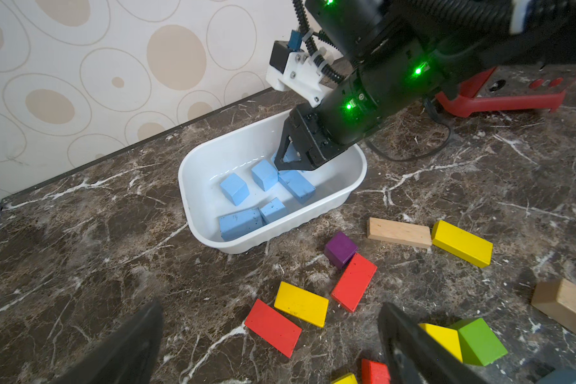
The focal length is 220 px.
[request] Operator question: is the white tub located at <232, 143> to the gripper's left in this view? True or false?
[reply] True.
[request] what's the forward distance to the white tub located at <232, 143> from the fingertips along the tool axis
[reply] 0.277 m.
